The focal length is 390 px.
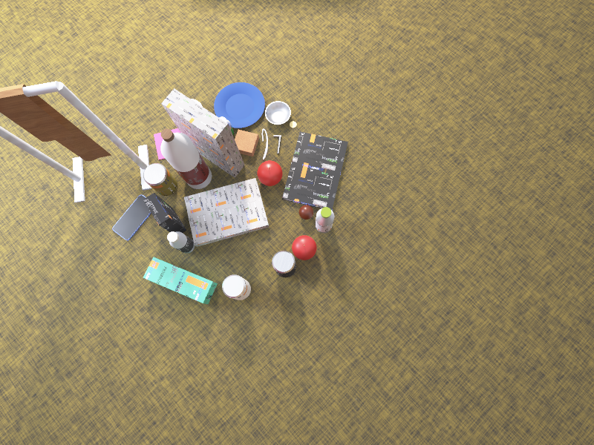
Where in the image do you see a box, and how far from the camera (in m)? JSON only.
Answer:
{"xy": [180, 280], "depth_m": 1.163}

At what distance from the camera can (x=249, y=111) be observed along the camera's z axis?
135.9 cm

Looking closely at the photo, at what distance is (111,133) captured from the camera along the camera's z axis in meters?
1.071

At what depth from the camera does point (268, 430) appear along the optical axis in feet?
3.661

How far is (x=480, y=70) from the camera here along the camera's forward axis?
1.380m

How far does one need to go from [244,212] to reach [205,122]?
32.1 centimetres

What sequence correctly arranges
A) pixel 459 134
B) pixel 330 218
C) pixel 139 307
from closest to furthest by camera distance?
pixel 330 218 < pixel 139 307 < pixel 459 134

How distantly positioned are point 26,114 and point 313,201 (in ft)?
2.601

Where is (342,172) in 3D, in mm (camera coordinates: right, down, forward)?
(152, -167, 1300)

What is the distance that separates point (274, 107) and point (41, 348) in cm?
106.3

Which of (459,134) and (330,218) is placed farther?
(459,134)

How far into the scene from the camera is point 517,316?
117.5 cm

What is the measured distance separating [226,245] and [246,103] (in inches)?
19.94

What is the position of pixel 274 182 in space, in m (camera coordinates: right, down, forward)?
(-0.072, -0.129, 1.243)

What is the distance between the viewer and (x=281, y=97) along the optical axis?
54.09 inches

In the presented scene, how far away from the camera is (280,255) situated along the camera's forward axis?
111.4 cm

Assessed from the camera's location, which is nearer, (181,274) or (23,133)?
(181,274)

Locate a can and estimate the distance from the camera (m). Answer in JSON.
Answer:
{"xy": [284, 263], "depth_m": 1.108}

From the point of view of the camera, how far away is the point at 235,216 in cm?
124.1
